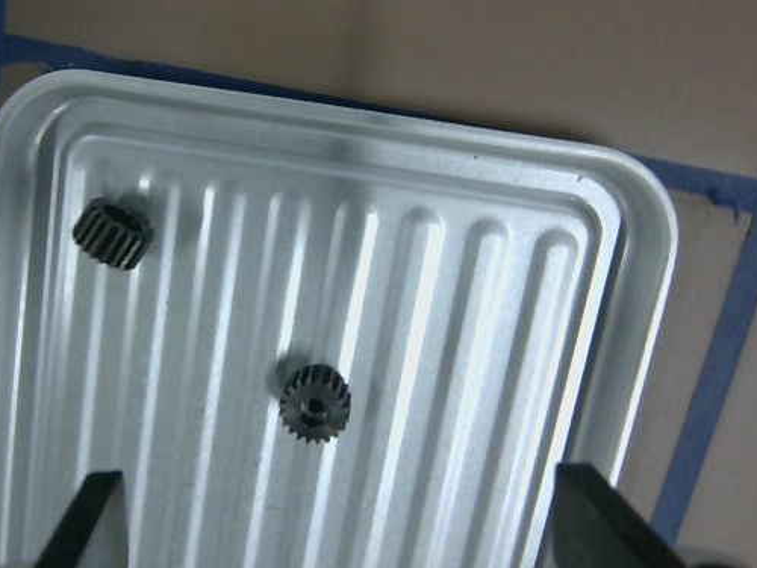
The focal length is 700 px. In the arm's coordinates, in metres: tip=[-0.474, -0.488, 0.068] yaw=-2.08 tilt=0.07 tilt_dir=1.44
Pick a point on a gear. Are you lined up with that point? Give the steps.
Gear: pixel (317, 403)
Spot straight below the gripper: (334, 395)
Offset right in the picture ≈ -0.006 m
Offset up in the picture ≈ -0.004 m
Picture right, in the arm's axes = (cos(yaw), sin(yaw)) = (cos(-2.08), sin(-2.08)) = (-0.487, -0.873)
Picture up, in the arm's axes = (-sin(yaw), cos(yaw)) = (0.873, -0.487)
Move = offset right × picture right + offset up × picture up = -0.006 × (-0.487, -0.873) + (-0.004) × (0.873, -0.487) = (-0.001, 0.007) m
Target = tip + move = (-0.474, -0.488) + (-0.001, 0.007) = (-0.475, -0.481) m
Length of the move = √((-0.001)² + 0.007²) = 0.007 m
Lined up (within 0.02 m)? 0.007 < 0.02, so yes
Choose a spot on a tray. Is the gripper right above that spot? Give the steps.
Tray: pixel (638, 261)
Spot straight below the gripper: (334, 395)
Offset right in the picture ≈ 0.090 m
Offset up in the picture ≈ 0.038 m
Picture right, in the arm's axes = (cos(yaw), sin(yaw)) = (cos(-2.08), sin(-2.08)) = (-0.487, -0.873)
Picture up, in the arm's axes = (-sin(yaw), cos(yaw)) = (0.873, -0.487)
Move = offset right × picture right + offset up × picture up = 0.090 × (-0.487, -0.873) + 0.038 × (0.873, -0.487) = (-0.011, -0.097) m
Target = tip + move = (-0.474, -0.488) + (-0.011, -0.097) = (-0.485, -0.585) m
Length of the move = √((-0.011)² + (-0.097)²) = 0.098 m
Lined up (within 0.02 m)? 0.098 ≥ 0.02, so no
